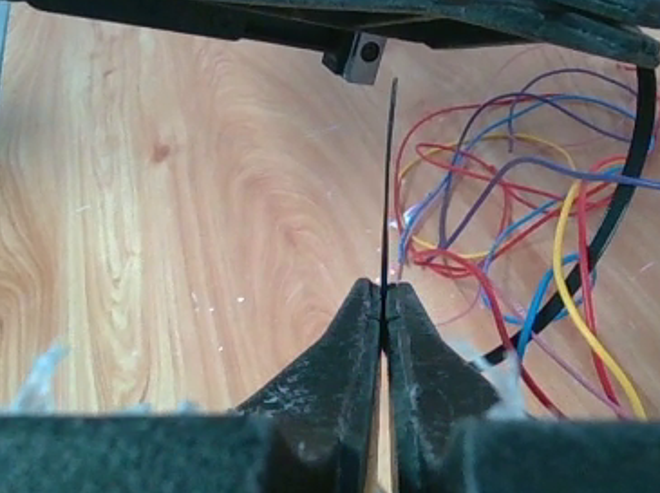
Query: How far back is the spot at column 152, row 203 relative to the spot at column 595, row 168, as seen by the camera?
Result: 3.1 in
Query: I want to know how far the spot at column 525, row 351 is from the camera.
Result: 10.8 in
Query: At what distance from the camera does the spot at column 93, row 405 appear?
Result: 12.8 in
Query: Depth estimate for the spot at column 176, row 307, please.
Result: 13.8 in
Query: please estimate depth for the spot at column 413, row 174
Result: 14.5 in
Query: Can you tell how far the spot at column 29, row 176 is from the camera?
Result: 18.3 in
